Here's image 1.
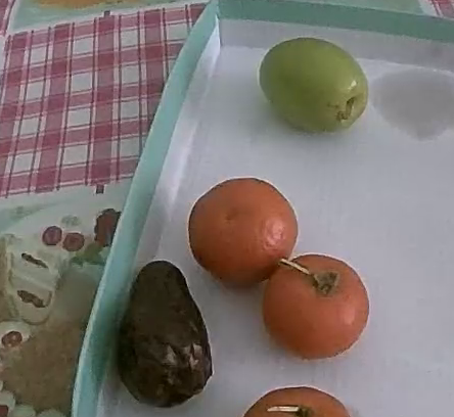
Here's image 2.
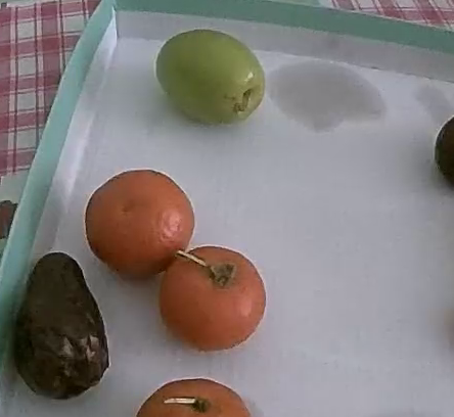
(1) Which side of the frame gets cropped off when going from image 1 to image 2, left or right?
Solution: left
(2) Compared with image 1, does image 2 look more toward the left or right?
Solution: right
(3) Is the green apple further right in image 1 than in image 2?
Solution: yes
